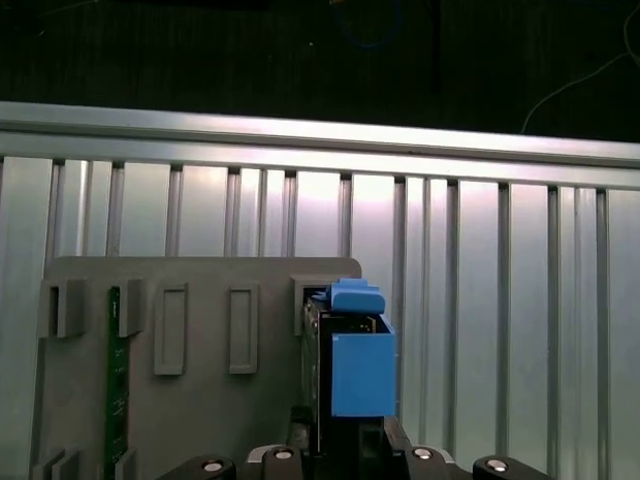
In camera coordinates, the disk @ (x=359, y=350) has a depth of 0.122 meters.
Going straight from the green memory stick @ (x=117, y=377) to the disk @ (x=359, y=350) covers 0.191 meters.
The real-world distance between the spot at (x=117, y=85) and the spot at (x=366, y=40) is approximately 0.679 meters.
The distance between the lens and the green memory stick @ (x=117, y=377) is 0.246 meters.
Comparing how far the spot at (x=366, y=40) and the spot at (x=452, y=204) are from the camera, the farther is the spot at (x=366, y=40).
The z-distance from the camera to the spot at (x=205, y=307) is 0.266 meters.
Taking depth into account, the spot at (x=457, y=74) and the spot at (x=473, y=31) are 0.141 meters apart.
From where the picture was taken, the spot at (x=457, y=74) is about 1.156 meters away.
